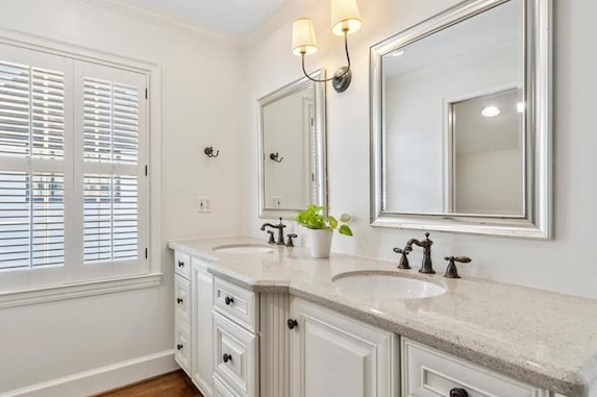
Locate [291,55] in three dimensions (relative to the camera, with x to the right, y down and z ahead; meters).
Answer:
(-0.05, -0.92, 2.14)

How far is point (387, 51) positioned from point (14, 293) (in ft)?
7.51

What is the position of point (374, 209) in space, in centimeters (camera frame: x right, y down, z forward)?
(36, 6, 157)

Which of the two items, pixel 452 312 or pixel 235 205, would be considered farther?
pixel 235 205

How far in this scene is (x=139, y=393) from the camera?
1976mm

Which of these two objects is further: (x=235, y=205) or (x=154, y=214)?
(x=235, y=205)

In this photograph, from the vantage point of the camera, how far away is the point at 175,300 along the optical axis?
7.34ft

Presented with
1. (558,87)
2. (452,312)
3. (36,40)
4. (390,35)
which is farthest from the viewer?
(36,40)

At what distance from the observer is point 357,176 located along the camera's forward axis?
1.67 metres

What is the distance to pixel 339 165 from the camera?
5.82 ft

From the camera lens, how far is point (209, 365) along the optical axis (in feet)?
5.60

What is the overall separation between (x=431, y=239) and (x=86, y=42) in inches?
88.2

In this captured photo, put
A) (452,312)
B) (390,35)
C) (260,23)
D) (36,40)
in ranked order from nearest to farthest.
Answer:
(452,312), (390,35), (36,40), (260,23)

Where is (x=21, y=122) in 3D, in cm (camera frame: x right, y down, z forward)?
(-152, -42, 176)

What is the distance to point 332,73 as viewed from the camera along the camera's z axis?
5.94 feet

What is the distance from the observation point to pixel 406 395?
0.82 meters

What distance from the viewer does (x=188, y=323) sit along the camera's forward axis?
199cm

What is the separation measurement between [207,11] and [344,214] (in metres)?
1.63

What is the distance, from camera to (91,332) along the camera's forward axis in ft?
6.45

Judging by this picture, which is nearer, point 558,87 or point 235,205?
point 558,87

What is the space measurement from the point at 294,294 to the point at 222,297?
467mm

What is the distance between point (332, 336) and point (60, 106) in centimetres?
198

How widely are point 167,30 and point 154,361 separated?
226 cm
